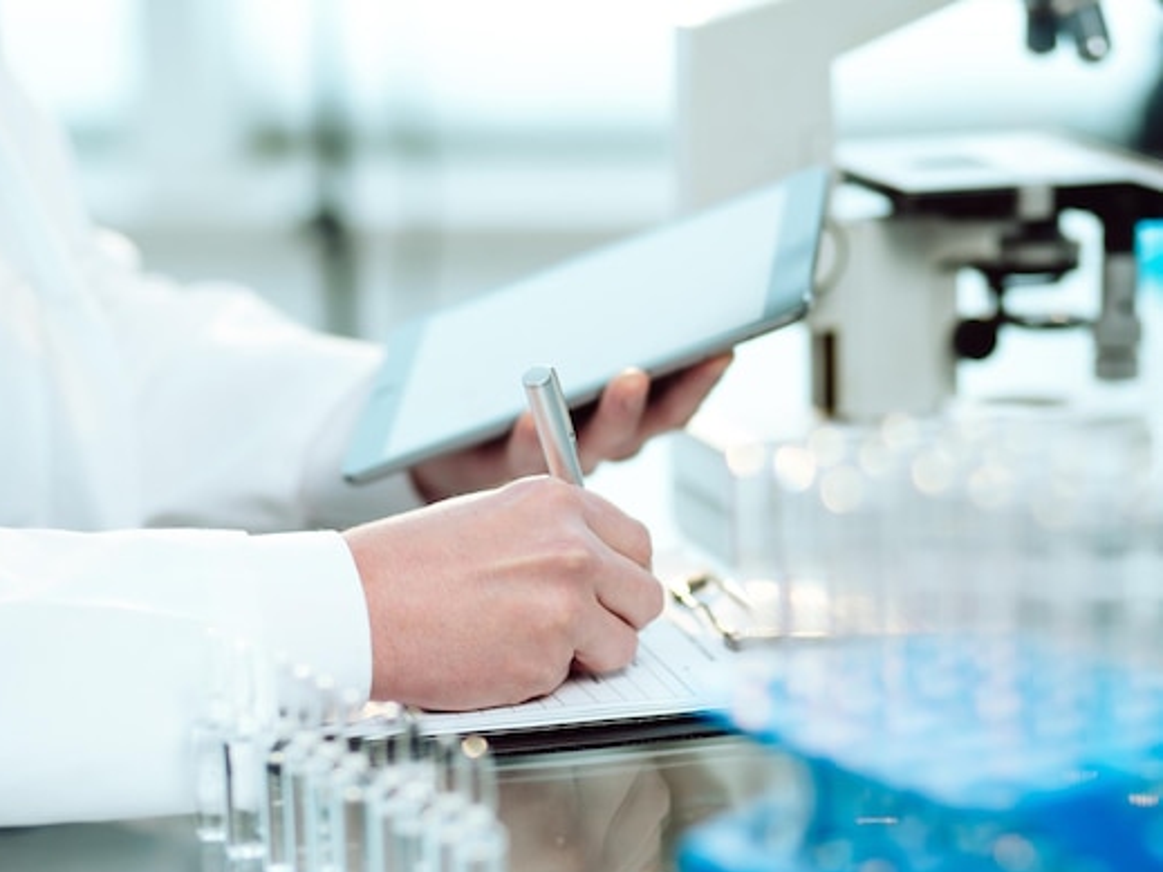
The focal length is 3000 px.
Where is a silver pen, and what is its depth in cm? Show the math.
Pixel: (554, 424)
Opposite edges: (536, 368), (572, 483)
Span in pixels = √((572 − 536)² + (483 − 368)²) = 121 px
Actual span ≈ 4.0 cm
Depth = focal length × actual span / span in pixels = 3000 × 4.0 / 121 = 99.2 cm
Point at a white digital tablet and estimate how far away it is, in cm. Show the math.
Pixel: (594, 321)
Opposite edges: (352, 438), (823, 214)
Span in pixels = √((823 − 352)² + (438 − 214)²) = 522 px
Actual span ≈ 19.9 cm
Depth = focal length × actual span / span in pixels = 3000 × 19.9 / 522 = 114.4 cm
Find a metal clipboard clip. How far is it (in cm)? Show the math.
Pixel: (715, 608)
Opposite edges: (682, 579), (751, 637)
Span in pixels = √((751 − 682)² + (637 − 579)²) = 90 px
Actual span ≈ 3.2 cm
Depth = focal length × actual span / span in pixels = 3000 × 3.2 / 90 = 106.7 cm
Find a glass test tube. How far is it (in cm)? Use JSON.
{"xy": [283, 814], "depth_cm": 82.8}
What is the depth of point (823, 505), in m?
0.969
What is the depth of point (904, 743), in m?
0.780
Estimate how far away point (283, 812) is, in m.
0.828
